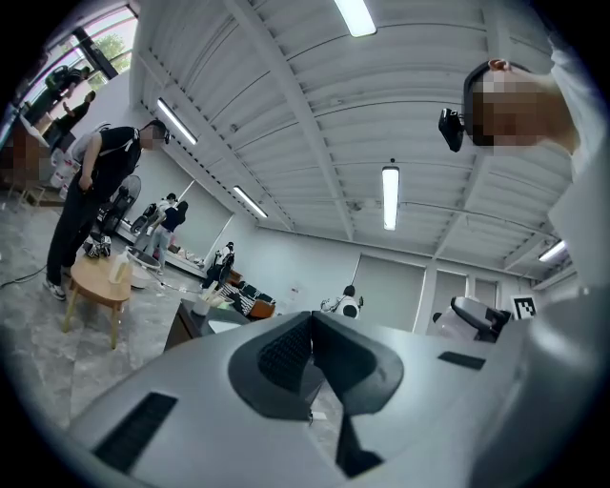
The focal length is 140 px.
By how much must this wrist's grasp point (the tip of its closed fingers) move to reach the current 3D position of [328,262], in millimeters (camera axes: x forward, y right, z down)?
(3540, 516, 461)

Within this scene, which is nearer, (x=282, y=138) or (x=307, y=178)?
(x=282, y=138)

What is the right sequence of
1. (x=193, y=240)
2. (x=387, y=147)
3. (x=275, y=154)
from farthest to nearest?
(x=193, y=240) > (x=275, y=154) > (x=387, y=147)

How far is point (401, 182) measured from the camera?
5.657 feet

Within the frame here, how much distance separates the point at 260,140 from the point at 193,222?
334.6cm

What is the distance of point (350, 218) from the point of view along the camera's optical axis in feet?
9.689

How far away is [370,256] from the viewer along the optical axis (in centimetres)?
337.8

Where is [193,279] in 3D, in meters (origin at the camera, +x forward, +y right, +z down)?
(3.406, -3.278, 1.063)

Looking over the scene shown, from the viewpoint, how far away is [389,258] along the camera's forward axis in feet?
10.236

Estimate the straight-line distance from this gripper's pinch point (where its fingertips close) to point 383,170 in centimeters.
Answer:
173.4

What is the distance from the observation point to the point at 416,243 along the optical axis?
273.2 centimetres

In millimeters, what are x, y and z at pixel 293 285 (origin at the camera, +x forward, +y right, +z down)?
(3397, -360, 1042)

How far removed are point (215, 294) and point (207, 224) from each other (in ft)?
14.470

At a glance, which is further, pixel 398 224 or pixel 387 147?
pixel 398 224

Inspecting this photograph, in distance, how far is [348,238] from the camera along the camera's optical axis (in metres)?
3.468

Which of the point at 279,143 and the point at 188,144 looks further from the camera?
the point at 188,144

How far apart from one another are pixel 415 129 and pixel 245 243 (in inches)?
215.87

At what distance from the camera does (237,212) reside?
4.750m

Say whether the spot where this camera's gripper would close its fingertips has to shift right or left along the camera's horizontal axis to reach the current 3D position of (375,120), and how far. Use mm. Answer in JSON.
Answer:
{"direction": "right", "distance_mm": 711}

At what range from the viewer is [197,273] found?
378.6 centimetres

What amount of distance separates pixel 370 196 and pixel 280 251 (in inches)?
119.45

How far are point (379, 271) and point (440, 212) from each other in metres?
1.841

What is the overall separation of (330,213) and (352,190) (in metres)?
0.946

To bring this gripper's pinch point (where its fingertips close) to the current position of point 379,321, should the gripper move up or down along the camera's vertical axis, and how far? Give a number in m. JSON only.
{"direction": "down", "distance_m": 1.627}

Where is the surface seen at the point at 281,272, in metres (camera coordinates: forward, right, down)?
(4.009, -0.747, 0.842)

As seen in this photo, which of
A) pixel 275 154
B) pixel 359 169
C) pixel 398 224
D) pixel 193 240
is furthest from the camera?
pixel 193 240

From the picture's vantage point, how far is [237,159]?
2570 millimetres
